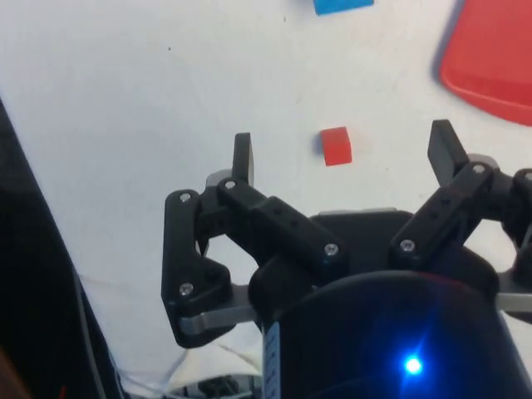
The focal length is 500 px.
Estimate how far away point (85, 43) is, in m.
0.484
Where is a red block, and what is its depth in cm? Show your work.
Pixel: (336, 146)
Endpoints: (333, 128), (339, 164)
Size in the image = √((339 − 333)² + (164 − 128)²) = 36 px
Real size ≈ 4.1 cm
Depth = focal length × real size / size in the image = 500 × 4.1 / 36 = 56.9 cm
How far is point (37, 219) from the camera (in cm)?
153.2
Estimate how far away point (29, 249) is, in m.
1.440
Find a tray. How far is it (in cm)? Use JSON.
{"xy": [495, 50], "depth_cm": 49.6}
